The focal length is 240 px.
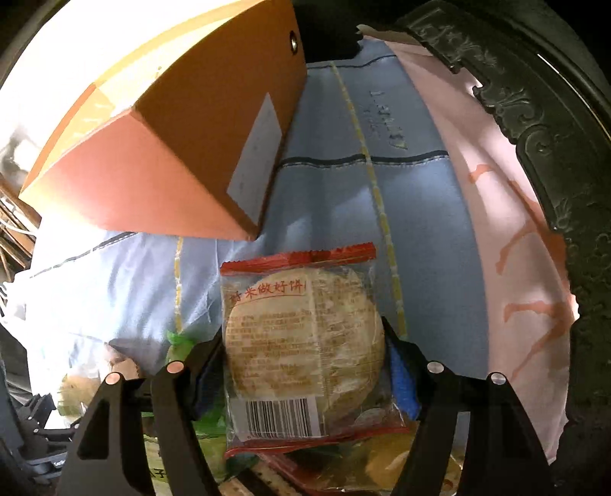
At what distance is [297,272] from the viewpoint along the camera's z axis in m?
0.093

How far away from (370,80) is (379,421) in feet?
0.853

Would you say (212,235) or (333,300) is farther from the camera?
(212,235)

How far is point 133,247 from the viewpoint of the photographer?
0.536 feet

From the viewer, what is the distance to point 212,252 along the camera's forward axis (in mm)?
147

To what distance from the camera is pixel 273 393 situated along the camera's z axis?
0.248 feet

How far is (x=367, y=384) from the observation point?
0.251ft

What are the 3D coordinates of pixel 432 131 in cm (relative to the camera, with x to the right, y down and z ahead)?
(10.3, -10.1, 14.9)

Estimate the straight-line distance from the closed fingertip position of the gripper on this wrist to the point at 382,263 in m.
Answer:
0.055

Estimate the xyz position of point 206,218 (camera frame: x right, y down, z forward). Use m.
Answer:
(-0.054, -0.021, 0.121)

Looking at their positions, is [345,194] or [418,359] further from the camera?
[345,194]

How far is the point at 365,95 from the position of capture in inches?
6.67

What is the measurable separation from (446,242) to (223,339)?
13.4 cm

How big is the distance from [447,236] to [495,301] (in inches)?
2.13

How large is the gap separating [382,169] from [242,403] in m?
0.156

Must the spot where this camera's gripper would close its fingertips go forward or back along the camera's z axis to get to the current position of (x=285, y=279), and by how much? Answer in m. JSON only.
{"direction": "back", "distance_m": 0.037}

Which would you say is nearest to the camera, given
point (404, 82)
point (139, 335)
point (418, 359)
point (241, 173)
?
point (418, 359)

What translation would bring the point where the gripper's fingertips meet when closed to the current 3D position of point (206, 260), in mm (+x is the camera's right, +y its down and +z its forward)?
(-66, -34, 17)

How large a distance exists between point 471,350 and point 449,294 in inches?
1.53

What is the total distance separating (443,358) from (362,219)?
0.097 metres

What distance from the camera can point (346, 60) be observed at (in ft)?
0.621

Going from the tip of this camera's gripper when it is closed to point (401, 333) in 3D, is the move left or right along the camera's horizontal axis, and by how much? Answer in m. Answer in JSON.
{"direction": "right", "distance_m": 0.053}

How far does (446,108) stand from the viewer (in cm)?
15.2

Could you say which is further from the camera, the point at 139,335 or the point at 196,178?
the point at 139,335

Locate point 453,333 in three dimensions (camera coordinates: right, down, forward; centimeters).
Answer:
(8.6, 4.4, 11.1)

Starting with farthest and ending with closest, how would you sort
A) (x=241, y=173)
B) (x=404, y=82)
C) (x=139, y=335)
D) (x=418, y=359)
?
1. (x=404, y=82)
2. (x=139, y=335)
3. (x=241, y=173)
4. (x=418, y=359)

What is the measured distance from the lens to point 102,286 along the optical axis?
161 mm
